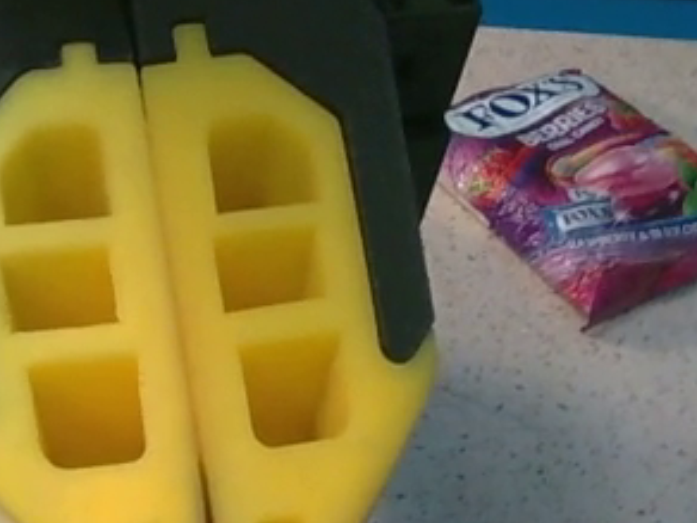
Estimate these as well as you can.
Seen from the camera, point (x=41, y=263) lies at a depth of 8.9 centimeters.
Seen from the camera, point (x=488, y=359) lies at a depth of 41.1 centimeters.
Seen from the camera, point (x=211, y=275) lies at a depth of 9.1 centimeters.
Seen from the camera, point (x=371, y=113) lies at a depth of 10.2 centimeters.
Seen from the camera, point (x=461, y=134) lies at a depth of 49.3 centimeters.
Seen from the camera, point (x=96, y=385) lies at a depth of 8.8 centimeters.
